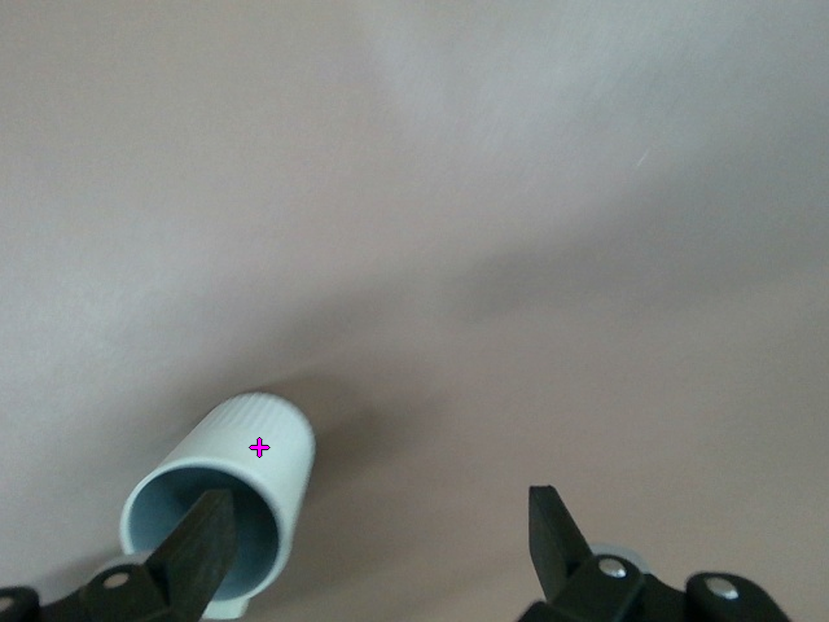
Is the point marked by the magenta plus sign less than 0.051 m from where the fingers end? No
